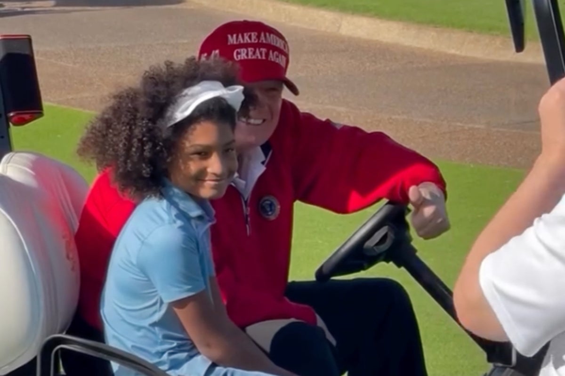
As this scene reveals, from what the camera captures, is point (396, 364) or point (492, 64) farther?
point (492, 64)

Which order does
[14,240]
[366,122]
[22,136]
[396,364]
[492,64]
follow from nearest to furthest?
[14,240] < [396,364] < [22,136] < [366,122] < [492,64]

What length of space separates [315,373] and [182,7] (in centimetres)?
1816

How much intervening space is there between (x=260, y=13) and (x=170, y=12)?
1.15m

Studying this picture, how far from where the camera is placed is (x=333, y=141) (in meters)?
5.51

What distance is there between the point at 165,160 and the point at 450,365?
344 cm

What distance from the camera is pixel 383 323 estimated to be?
5500 mm

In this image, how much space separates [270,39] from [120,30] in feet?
59.0

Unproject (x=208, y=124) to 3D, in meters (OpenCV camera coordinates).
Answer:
(-0.15, -0.13, 4.39)

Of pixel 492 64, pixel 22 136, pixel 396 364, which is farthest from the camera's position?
pixel 492 64

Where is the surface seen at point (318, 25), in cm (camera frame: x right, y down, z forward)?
(39, -180, 2417)

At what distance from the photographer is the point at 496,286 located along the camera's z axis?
2596mm

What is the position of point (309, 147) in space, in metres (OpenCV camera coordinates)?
(0.07, -0.10, 5.49)

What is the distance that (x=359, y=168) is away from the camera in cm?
543

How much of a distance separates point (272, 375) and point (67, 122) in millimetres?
9716

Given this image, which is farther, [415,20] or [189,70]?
[415,20]

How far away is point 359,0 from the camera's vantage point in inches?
982

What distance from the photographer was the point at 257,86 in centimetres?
506

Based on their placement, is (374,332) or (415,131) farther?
(415,131)

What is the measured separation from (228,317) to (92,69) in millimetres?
13004

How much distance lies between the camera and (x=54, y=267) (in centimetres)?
446

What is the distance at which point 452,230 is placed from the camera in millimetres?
10250

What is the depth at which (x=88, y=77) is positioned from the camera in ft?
54.6
